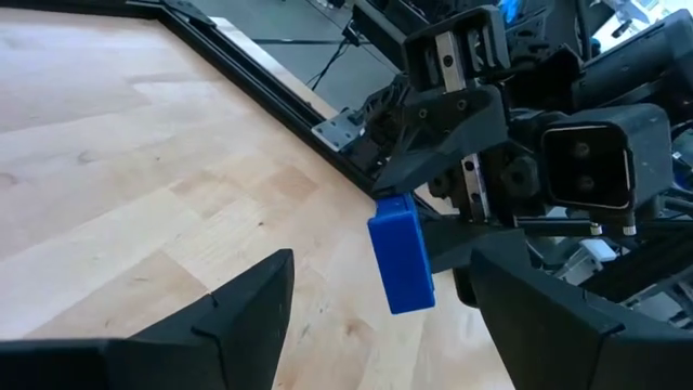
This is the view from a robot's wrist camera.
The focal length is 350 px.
[INFO] the blue charger block @ x=393, y=225 offset left or right: Right by 4 mm
[INFO] the blue charger block @ x=393, y=225 distance to camera: 112 mm
